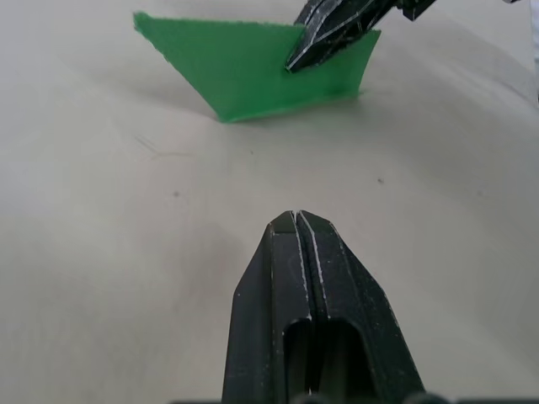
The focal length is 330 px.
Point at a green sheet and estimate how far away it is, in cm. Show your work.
Location: (231, 61)
Edges: (249, 117), (257, 22)
Apparent size = √((257 - 249)² + (117 - 22)²) = 95 px
Real size ≈ 5.0 cm
Distance = focal length · real size / apparent size = 330 · 5.0 / 95 = 17.4 cm
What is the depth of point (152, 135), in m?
0.16
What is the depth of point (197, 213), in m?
0.14
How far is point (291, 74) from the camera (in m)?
0.19
